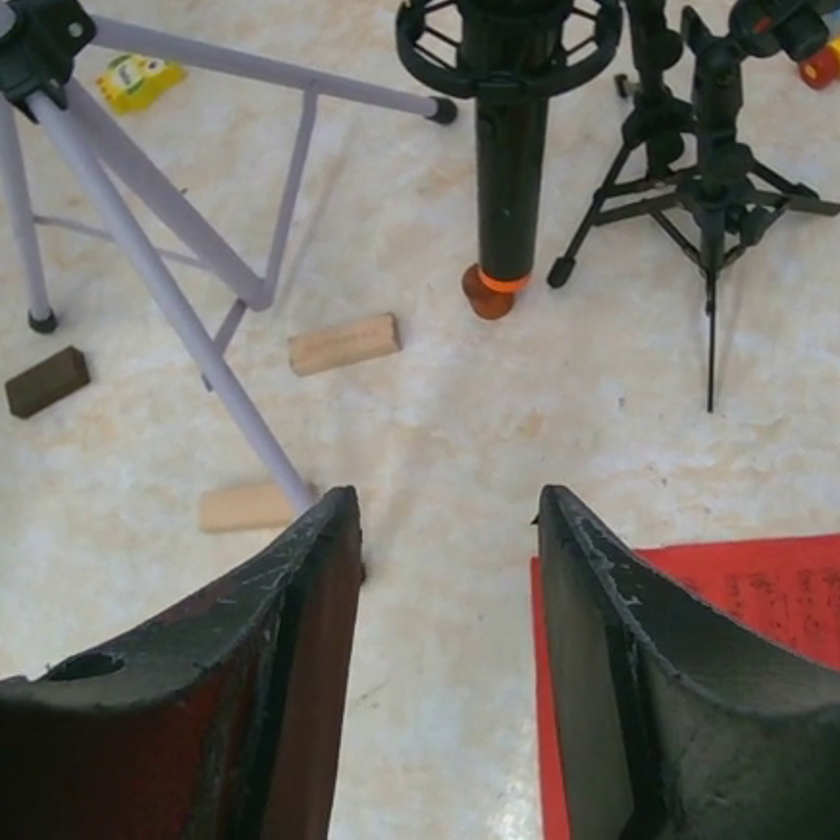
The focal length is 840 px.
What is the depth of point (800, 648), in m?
0.436
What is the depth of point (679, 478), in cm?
48.7
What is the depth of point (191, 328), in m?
0.413
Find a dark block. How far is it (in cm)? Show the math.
Position in the image: (58, 376)
Edges: (8, 404), (86, 361)
Apparent size = √((86 − 8)² + (404 − 361)²) = 89 px
Physical size ≈ 6.6 cm
Depth = focal length × physical size / apparent size = 840 × 6.6 / 89 = 62.3 cm
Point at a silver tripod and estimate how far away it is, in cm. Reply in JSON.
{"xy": [24, 29], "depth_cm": 35.1}
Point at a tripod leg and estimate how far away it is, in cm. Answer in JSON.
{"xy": [64, 128], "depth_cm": 36.4}
